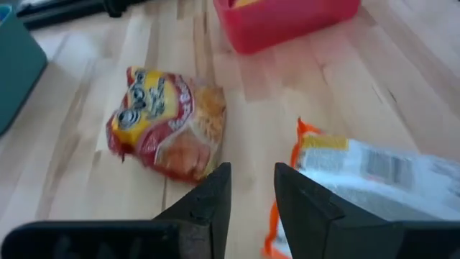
Prompt: from the fingertips to the packet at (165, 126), what's the x, y, z offset in centimetres? axes are x right, y down, z forward.
Response: (-6.8, -2.4, 9.2)

